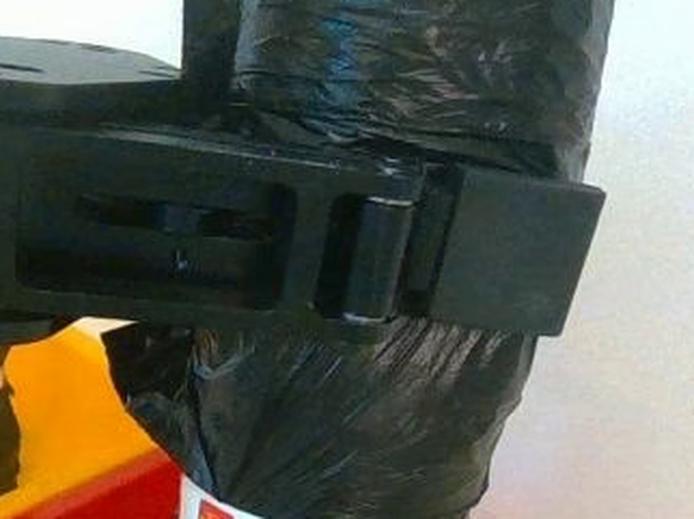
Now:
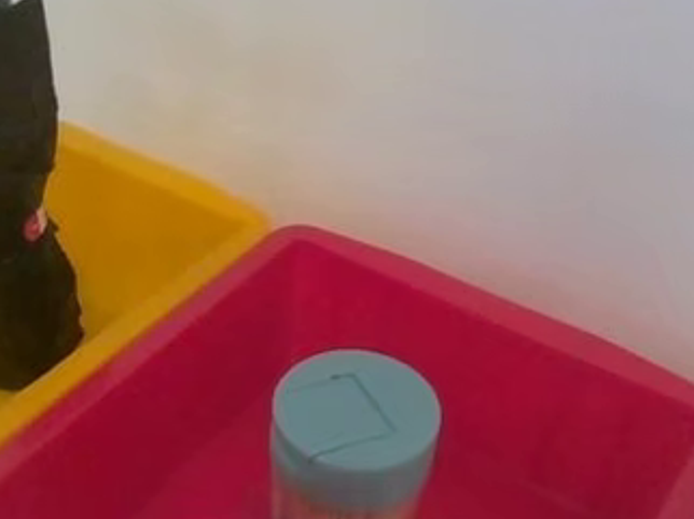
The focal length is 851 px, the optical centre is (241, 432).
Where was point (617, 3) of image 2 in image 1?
hidden
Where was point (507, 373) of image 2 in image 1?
out of view
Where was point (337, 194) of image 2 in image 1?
hidden
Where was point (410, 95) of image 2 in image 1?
hidden
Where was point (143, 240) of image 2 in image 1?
[90, 415]
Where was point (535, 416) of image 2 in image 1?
out of view
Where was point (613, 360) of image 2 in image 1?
out of view
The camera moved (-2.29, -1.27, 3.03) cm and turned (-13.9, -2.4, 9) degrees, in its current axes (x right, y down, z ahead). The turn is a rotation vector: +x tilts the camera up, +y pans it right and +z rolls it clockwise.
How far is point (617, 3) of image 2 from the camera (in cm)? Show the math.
In image 1: hidden, so can't triangulate
Depth ≈ 28.1 cm
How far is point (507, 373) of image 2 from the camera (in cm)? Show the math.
In image 1: out of view, so can't triangulate
Depth ≈ 32.5 cm
